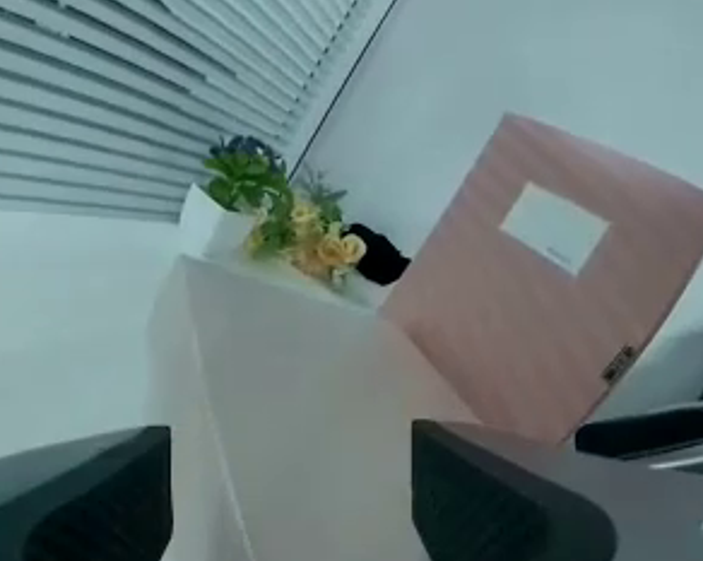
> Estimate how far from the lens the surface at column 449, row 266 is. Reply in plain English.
Looking through the camera, the surface at column 449, row 266 is about 15.2 inches away.
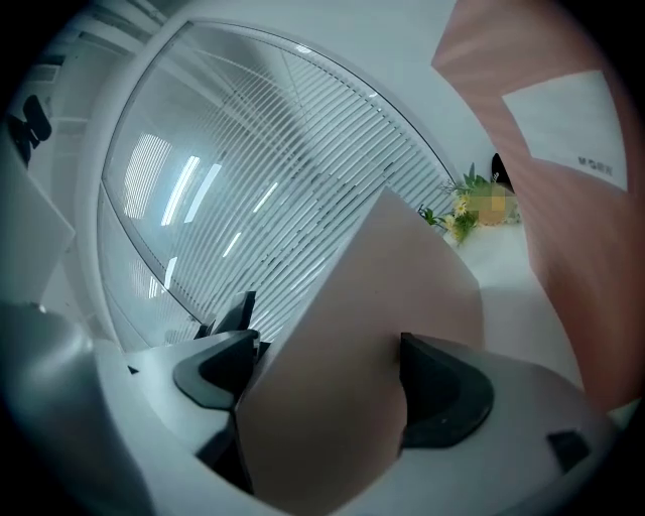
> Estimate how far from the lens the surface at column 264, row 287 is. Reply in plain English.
Looking through the camera, the surface at column 264, row 287 is about 20.3 inches away.
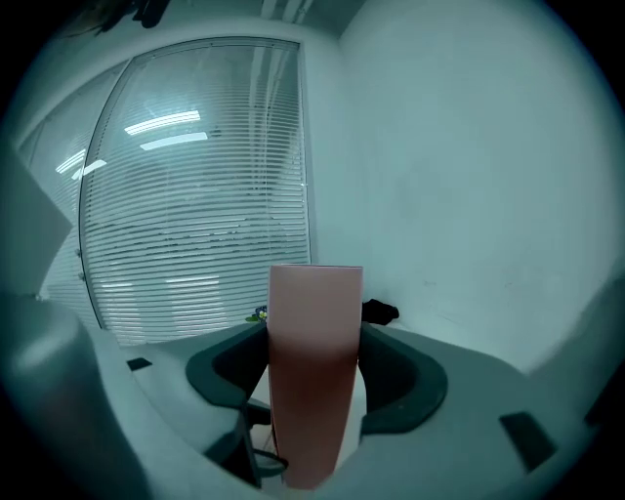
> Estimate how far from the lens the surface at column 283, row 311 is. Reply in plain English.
Looking through the camera, the surface at column 283, row 311 is about 3.1 inches away.
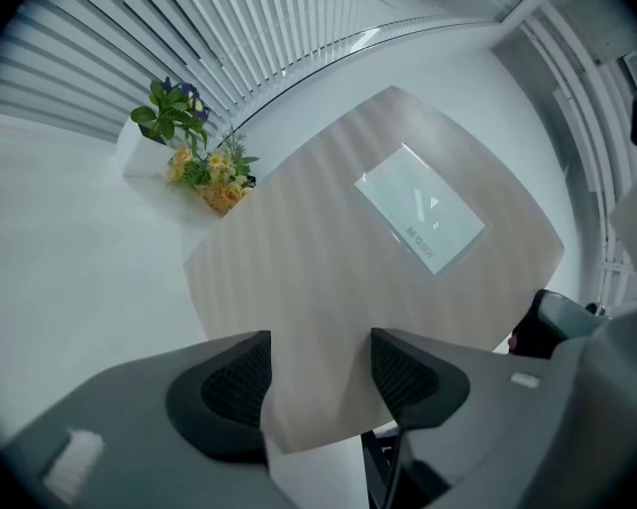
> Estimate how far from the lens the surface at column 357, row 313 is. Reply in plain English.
Looking through the camera, the surface at column 357, row 313 is about 3.9 inches away.
